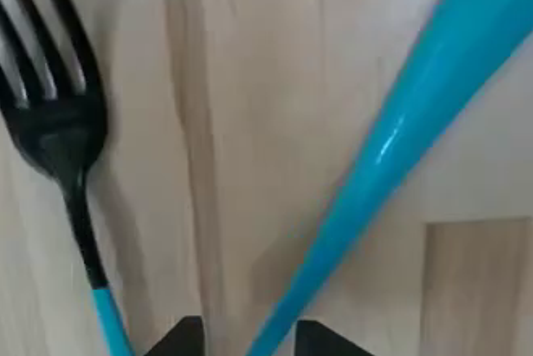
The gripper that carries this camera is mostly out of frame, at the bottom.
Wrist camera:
Along the tool axis, the teal-handled utensil at (x=419, y=107) sits beyond the tool tip by 1.0 cm.
Along the tool axis, the handle at (x=459, y=34) sits beyond the tool tip by 0.9 cm.
The gripper, to aim squarely at the teal-handled utensil at (x=419, y=107), must move in the image up.
Relative to the end effector, the teal-handled utensil at (x=419, y=107) falls on the right.
The handle at (x=459, y=34) lies to the gripper's right.
In gripper coordinates, the vertical delta from the gripper's pointing axis to the handle at (x=459, y=34) is 6.0 cm up.
